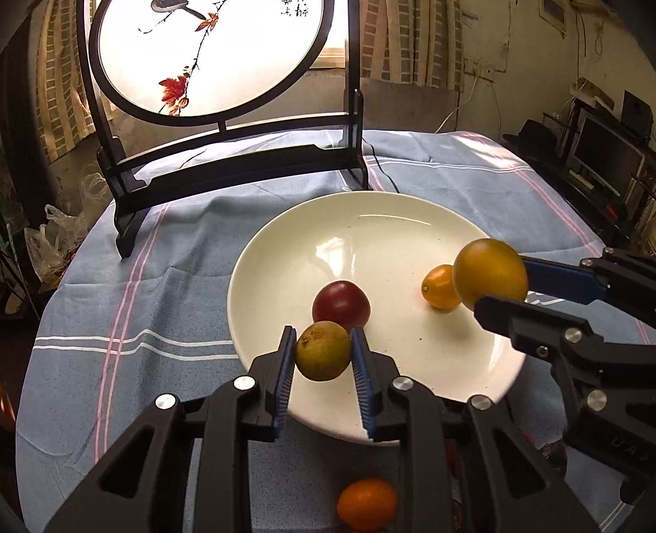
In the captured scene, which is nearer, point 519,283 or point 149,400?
point 519,283

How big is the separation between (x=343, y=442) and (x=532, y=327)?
0.134m

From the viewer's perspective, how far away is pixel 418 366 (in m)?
0.175

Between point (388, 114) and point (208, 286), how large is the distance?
1.005 m

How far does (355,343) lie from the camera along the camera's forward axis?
10.6 cm

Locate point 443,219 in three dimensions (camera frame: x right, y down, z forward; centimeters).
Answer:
(12.8, -5.2, 26.6)

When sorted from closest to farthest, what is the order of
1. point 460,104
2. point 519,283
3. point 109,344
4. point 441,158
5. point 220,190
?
1. point 519,283
2. point 109,344
3. point 220,190
4. point 441,158
5. point 460,104

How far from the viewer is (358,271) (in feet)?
0.794

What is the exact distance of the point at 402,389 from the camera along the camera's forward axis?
7.4cm

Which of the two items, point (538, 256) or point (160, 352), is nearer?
point (160, 352)

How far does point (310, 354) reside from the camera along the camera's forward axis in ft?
0.338

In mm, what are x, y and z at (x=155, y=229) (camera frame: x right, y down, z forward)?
(-238, -52, 301)

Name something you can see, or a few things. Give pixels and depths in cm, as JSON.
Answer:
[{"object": "small orange fruit", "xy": [441, 287], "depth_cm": 19.1}, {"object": "dark red fruit", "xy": [341, 305], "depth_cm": 17.5}, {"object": "white plate", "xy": [284, 263], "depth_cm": 24.1}, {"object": "small greenish-brown fruit", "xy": [322, 352], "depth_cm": 10.3}, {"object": "large yellow-orange fruit", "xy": [489, 276], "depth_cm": 9.8}]

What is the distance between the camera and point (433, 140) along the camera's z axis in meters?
0.509

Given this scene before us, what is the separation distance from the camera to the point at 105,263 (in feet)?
0.848

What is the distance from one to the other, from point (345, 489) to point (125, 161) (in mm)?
421

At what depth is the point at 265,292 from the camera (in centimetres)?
21.4

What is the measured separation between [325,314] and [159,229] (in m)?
0.270
